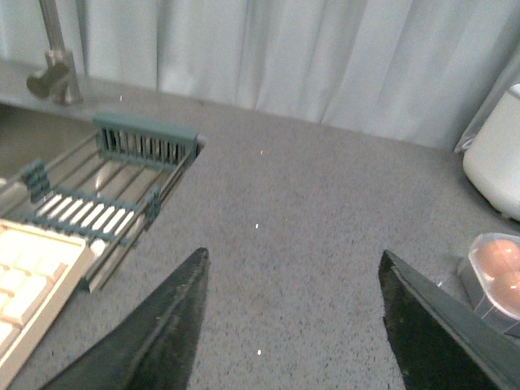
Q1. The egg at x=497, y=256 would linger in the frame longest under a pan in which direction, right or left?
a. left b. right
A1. b.

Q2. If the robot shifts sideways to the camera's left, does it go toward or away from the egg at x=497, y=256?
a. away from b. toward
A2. a.

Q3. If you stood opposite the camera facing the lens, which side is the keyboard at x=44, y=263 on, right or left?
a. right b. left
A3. a.

